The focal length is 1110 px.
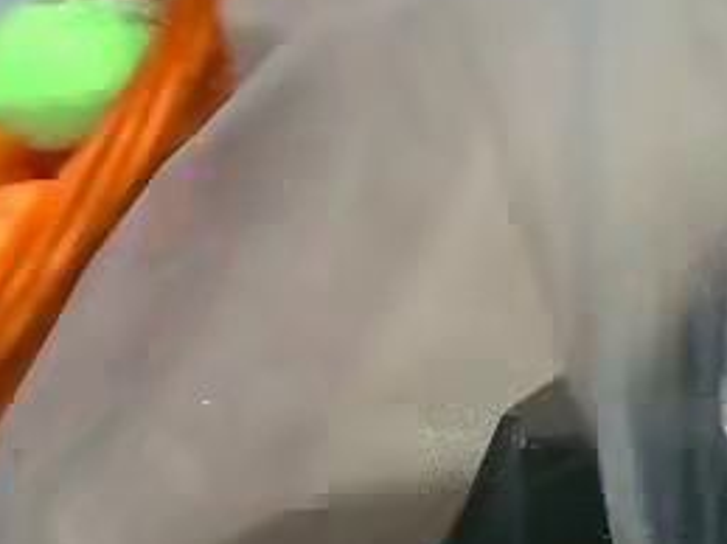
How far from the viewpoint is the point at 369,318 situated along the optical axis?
0.248m

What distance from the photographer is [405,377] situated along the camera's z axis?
231 mm

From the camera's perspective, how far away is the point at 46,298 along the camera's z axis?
30.6 cm

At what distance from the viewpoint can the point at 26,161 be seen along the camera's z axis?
0.430 metres

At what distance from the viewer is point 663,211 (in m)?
0.105
